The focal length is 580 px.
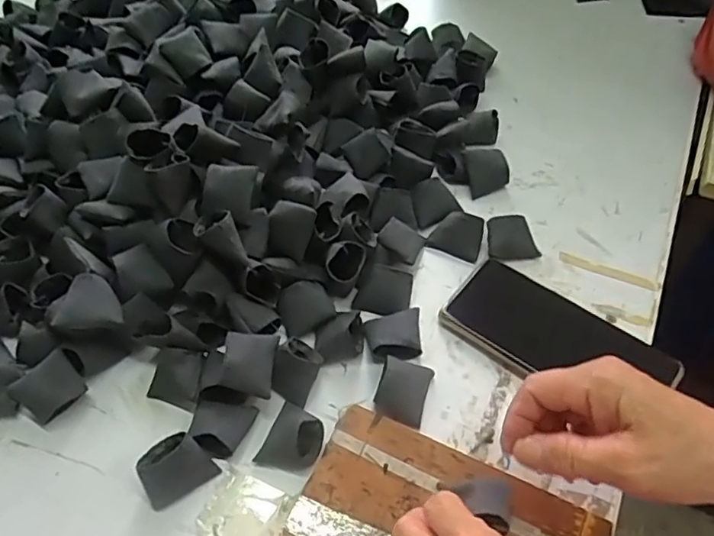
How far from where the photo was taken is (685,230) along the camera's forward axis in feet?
1.94

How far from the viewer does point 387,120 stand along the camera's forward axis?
583 mm

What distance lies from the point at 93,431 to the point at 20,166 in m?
0.26

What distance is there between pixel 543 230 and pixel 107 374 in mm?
371

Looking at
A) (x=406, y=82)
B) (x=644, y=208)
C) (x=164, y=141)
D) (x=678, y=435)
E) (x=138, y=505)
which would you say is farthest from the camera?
(x=406, y=82)

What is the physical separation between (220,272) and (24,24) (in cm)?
46.4

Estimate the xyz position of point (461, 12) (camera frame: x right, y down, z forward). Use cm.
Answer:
(13.0, -31.8, 72.6)

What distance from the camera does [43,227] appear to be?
0.47m

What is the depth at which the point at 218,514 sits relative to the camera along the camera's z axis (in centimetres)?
37.0

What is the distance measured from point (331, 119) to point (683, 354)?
509 millimetres

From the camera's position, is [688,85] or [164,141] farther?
[688,85]

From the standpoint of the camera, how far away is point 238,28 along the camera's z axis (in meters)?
0.56

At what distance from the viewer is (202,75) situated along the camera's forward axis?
522mm

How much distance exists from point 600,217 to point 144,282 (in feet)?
1.28

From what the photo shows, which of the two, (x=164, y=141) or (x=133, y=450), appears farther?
(x=164, y=141)

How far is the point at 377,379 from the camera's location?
1.395 ft

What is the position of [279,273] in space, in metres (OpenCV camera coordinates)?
(-0.058, 0.004, 0.438)

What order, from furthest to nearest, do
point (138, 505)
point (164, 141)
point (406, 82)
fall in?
point (406, 82) > point (164, 141) > point (138, 505)

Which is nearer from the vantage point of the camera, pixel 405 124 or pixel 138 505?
pixel 138 505

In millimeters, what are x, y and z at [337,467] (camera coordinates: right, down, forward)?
(-12, 128, 375)

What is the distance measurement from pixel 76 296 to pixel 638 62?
2.082ft

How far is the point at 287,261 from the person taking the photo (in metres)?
0.45

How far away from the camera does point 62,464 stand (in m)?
0.39
